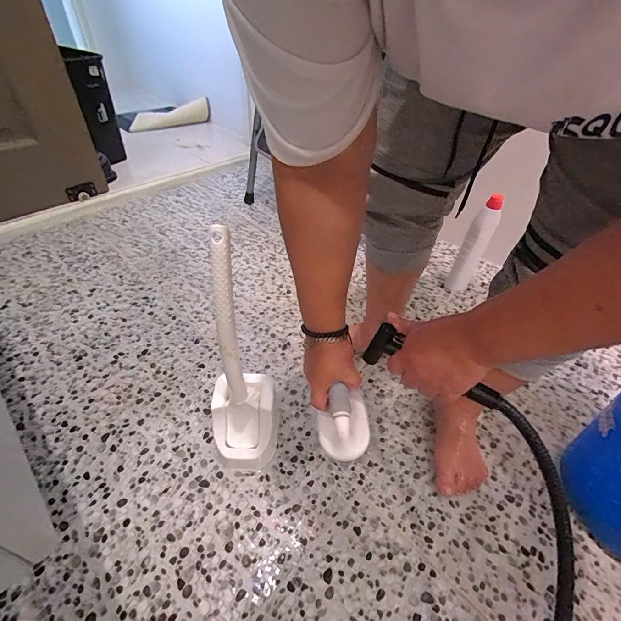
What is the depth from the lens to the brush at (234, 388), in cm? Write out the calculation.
Edge pixels: (226, 226), (240, 470)
Actual size parallel to the image plane: about 34.1 cm
Size in pixels = sqrt((240 - 226)^2 + (470 - 226)^2) = 244 px
Focal length: about 340 px
Distance = focal length * actual size / size in pixels = 340 * 34.1 / 244 = 47.5 cm
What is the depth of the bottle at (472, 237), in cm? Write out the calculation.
Edge pixels: (499, 194), (451, 292)
Actual size parallel to the image plane: about 27.1 cm
Size in pixels = sqrt((499 - 451)^2 + (292 - 194)^2) = 109 px
Distance = focal length * actual size / size in pixels = 340 * 27.1 / 109 = 84.5 cm
